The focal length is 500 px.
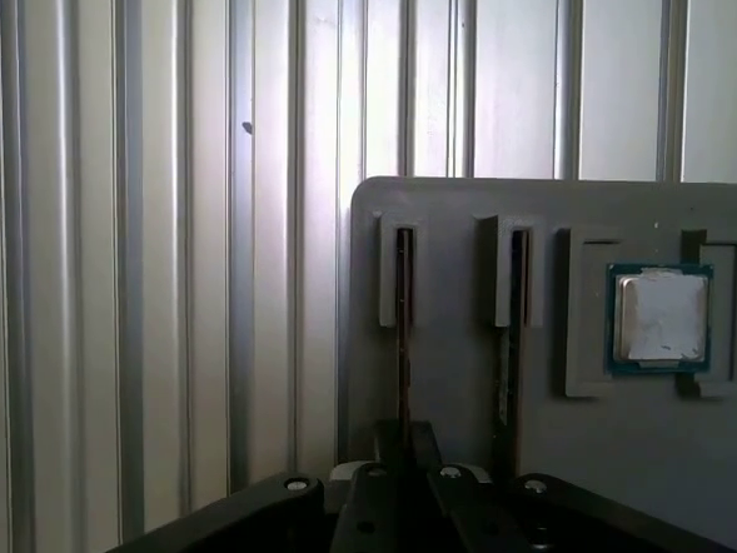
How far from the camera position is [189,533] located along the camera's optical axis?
0.288 ft

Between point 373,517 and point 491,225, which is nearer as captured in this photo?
point 373,517

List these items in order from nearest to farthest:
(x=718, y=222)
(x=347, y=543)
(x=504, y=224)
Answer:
(x=347, y=543) → (x=504, y=224) → (x=718, y=222)

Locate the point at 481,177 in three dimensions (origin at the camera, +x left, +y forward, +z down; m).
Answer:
(-0.041, 0.179, -0.036)

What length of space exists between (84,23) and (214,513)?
6.77 inches

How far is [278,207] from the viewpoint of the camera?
0.584 ft

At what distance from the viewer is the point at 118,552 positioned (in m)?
0.082

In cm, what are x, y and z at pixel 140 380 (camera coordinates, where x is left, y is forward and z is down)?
(8.3, 17.8, 3.8)

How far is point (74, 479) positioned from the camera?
0.585ft

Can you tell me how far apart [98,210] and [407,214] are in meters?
0.110

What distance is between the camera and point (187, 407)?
17.9cm

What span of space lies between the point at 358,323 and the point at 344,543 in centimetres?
9.3

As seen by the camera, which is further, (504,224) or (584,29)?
(584,29)

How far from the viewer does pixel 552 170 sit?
181mm

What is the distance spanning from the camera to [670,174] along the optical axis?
0.598 ft

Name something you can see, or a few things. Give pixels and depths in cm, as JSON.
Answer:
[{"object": "ram", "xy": [404, 317], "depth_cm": 16.5}, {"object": "square chip", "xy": [661, 317], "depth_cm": 16.4}, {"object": "flat grey holder plate", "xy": [454, 227], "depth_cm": 17.1}]

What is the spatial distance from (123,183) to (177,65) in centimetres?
4.6

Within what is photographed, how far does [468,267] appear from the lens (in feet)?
0.562
